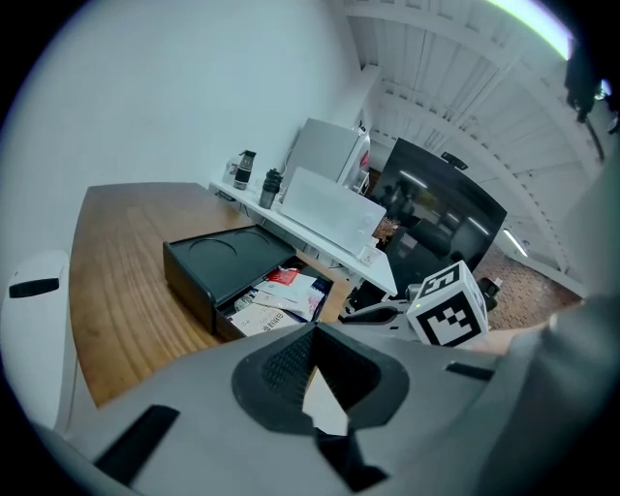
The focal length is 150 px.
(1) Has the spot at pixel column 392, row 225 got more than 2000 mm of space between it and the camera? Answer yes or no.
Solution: no
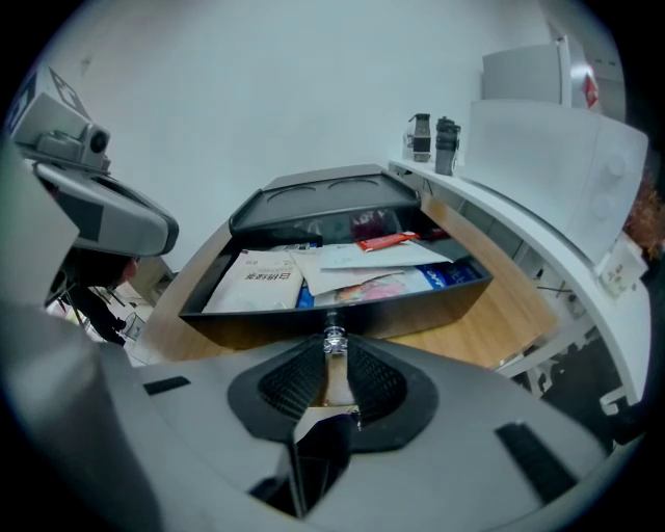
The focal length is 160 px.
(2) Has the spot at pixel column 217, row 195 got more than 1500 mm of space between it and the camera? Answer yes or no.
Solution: no
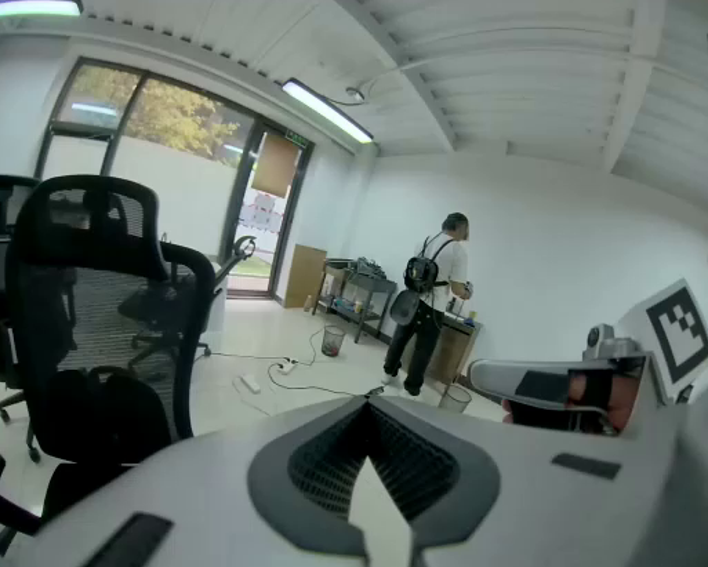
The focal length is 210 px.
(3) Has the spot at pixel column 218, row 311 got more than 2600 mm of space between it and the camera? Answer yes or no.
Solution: no
